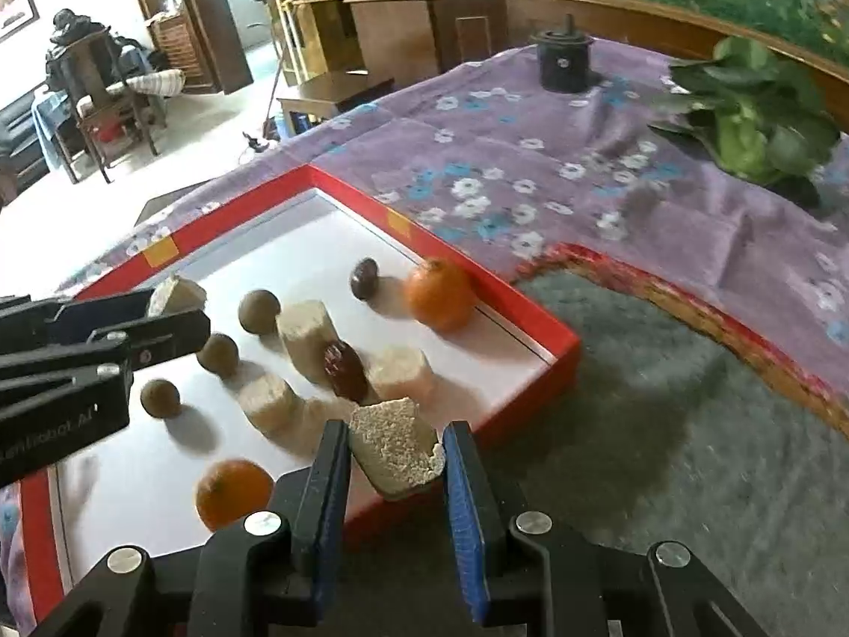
If a push sent the orange located at 235,487 sliding toward the leafy plant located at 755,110, which direction would it head from the camera's viewpoint, right or left? right
If the orange located at 235,487 were moved to exactly where the leafy plant is, would it look bigger in the photo? no
Along the image's horizontal, which way should someone push the leafy plant to move it toward the orange located at 235,487, right or left? left
With +z pointing forward from the camera, does the leafy plant have the lesser z coordinate compared with the orange located at 235,487? no
